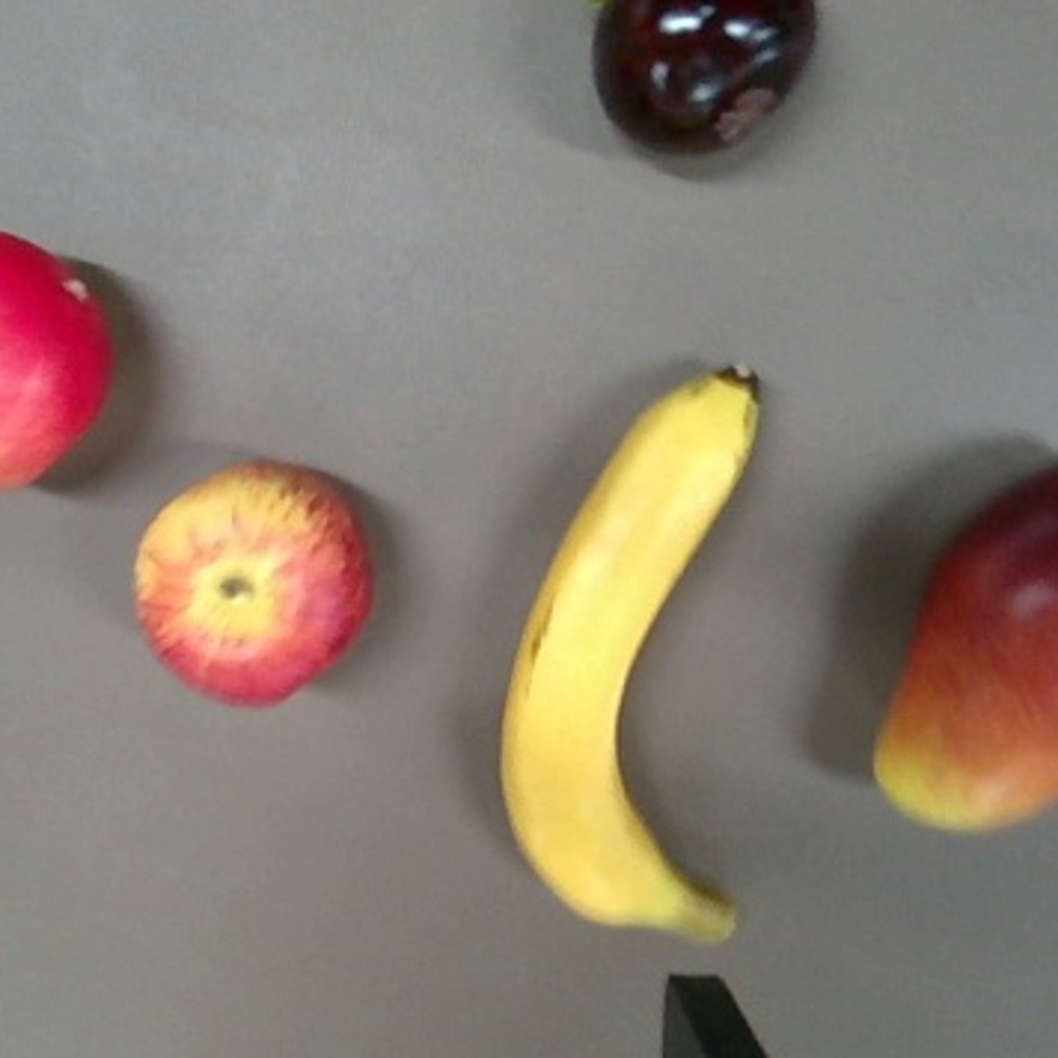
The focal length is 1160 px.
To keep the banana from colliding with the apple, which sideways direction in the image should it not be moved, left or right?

left

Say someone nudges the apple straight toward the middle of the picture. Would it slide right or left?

right

